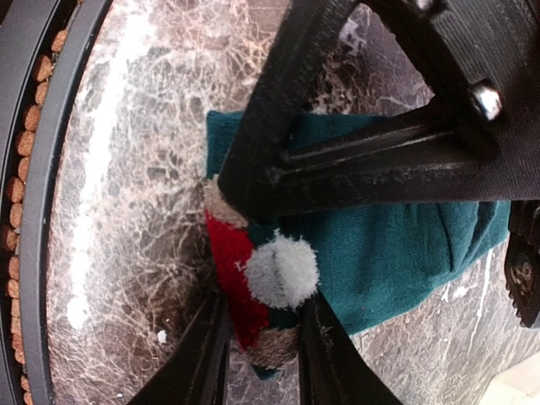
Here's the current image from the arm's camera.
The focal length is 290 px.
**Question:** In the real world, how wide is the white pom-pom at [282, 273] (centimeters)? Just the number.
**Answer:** 2.1

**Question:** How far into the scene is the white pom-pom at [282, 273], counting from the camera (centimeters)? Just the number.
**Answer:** 7.8

